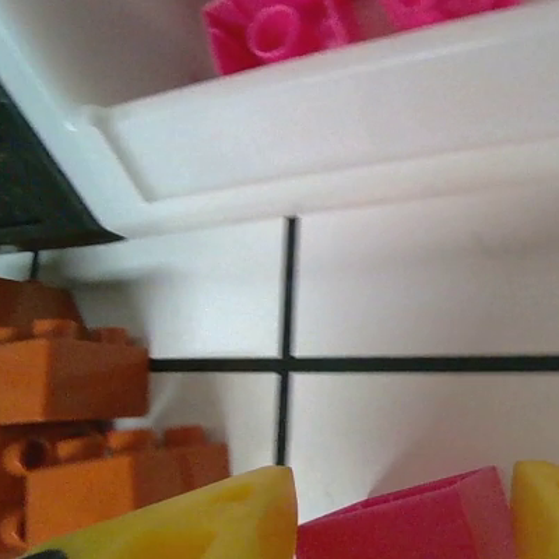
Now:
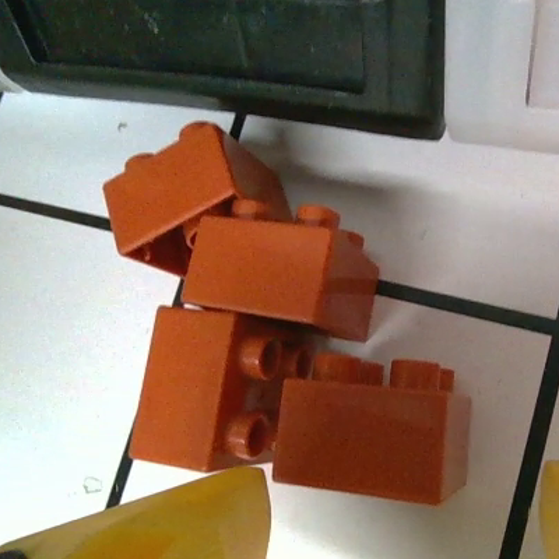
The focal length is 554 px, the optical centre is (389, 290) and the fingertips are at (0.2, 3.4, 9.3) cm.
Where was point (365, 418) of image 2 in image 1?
[82, 492]
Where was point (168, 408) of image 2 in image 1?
out of view
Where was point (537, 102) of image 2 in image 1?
[153, 198]
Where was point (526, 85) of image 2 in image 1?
[136, 189]
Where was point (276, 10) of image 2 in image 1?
out of view
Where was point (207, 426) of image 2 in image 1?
out of view
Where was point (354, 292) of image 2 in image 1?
[104, 380]
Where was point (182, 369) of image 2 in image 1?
out of view
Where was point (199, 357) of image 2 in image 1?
out of view
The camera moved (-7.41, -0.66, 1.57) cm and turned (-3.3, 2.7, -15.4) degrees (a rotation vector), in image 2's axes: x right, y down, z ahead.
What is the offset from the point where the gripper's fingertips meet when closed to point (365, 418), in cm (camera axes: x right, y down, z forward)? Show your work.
In image 1: (82, 492)
Lens distortion: small
With the camera's turn undone = (82, 492) rotated by (3.3, -2.7, 15.4) degrees = (13, 370)
Disparity in x = 13 - 365 = -352 px
Pixels from centre = 13 - 389 = -376 px
Depth = (focal length * move right - pixels from centre * move ahead) / disparity = (554 * (-7.41) - (-376) * 1.57) / (-352) = (-4105.14 - (-590.32)) / (-352) = -3514.82 / (-352) = 10.0 cm
Right of the camera = (x - centre x) * depth / focal length = (365 - 389) * 10.0 / 554 = -0.4 cm
Down from the camera = (y - centre y) * depth / focal length = (418 - 290) * 10.0 / 554 = 2.3 cm
From the fingertips = (right, down, depth) - fingertips = (-0.4, 2.3, 10.0) - (0.2, 3.4, 9.3) = (-0.6, -1.1, 0.7) cm
Between the fingers? maybe
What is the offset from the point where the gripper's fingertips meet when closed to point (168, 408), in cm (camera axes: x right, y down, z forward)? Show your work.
In image 1: out of view, so can't triangulate
Estimated depth: about 11.0 cm
Right of the camera = (x - centre x) * depth / focal length = (168 - 389) * 11.0 / 554 = -4.4 cm
Down from the camera = (y - centre y) * depth / focal length = (408 - 290) * 11.0 / 554 = 2.3 cm
From the fingertips = (right, down, depth) - fingertips = (-4.4, 2.3, 11.0) - (0.2, 3.4, 9.3) = (-4.6, -1.1, 1.7) cm
Between the fingers? no
